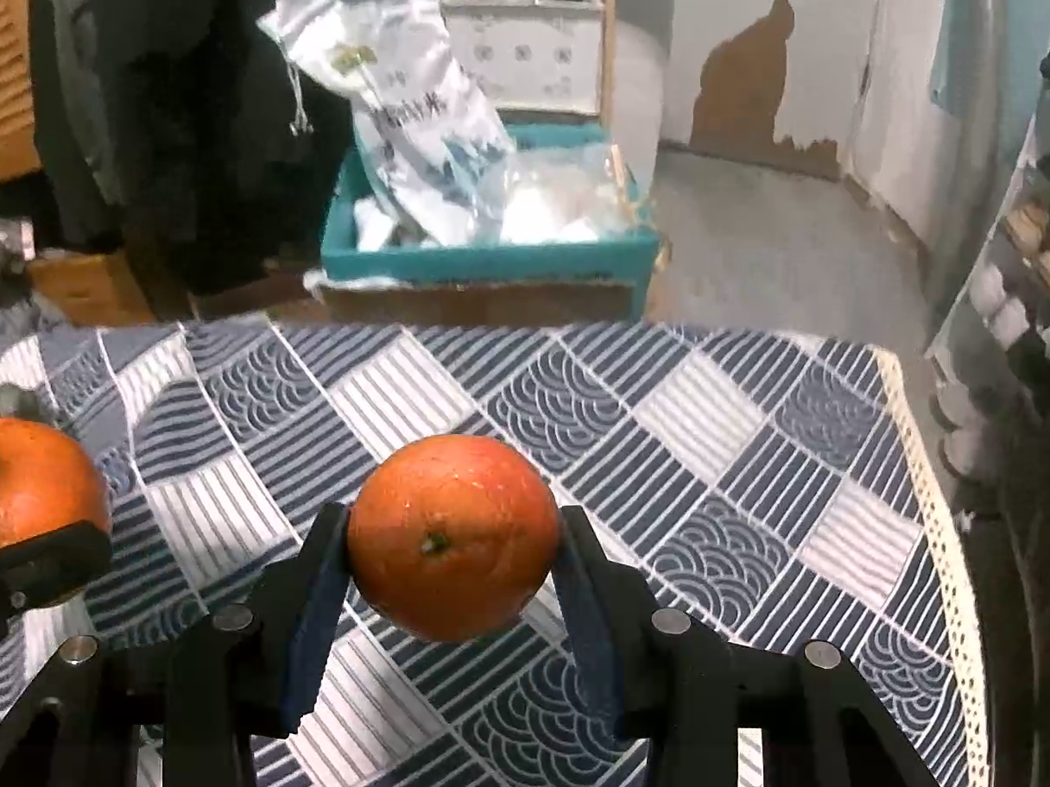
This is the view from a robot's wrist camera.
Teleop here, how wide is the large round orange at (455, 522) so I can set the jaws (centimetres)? Around 4.1 centimetres.
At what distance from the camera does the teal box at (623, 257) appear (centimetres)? Around 51.4 centimetres.
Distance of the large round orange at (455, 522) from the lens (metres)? Around 0.096 metres.
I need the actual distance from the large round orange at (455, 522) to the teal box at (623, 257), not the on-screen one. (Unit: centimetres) Around 48.0 centimetres.
